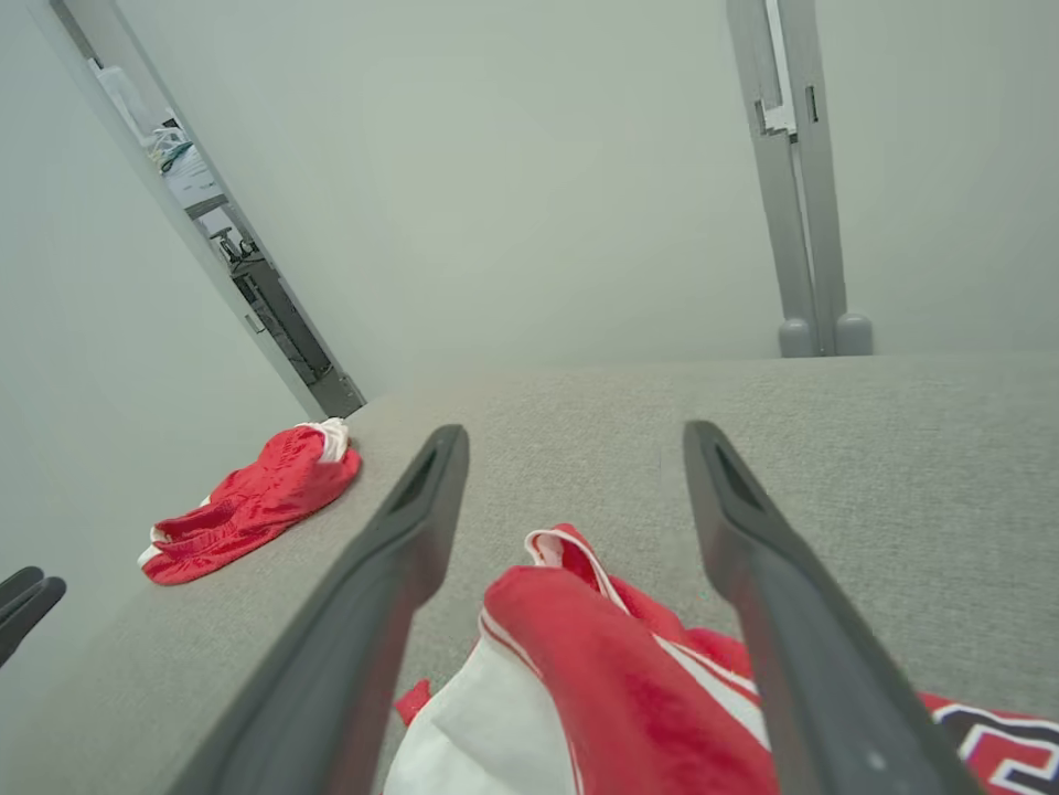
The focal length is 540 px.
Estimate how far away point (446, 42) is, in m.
0.70
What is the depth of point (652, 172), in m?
0.67
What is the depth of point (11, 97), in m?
0.69
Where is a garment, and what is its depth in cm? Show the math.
Pixel: (273, 493)
Edge pixels: (142, 570), (349, 439)
Apparent span = √((349 - 142)² + (570 - 439)²) = 245 px
Physical span ≈ 22.3 cm
Distance = focal length × physical span / apparent span = 540 × 22.3 / 245 = 49.2 cm
